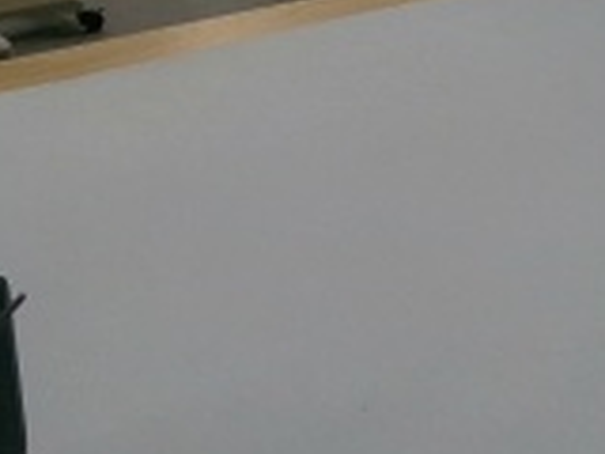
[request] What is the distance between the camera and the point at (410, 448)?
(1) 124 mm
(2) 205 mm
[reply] (2)
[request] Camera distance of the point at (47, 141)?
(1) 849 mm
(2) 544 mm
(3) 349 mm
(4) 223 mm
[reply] (3)
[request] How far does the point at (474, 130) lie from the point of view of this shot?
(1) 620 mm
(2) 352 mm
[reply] (2)
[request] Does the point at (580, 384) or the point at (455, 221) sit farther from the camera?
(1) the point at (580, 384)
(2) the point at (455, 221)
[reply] (2)
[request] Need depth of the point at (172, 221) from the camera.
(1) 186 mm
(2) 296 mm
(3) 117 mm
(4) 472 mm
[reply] (2)
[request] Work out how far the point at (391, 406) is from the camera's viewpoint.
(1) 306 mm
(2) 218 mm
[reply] (2)
